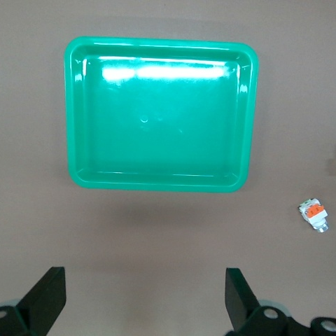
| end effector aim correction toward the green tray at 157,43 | Right: 0.001 m, then up: 0.248 m |
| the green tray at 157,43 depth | 0.450 m |
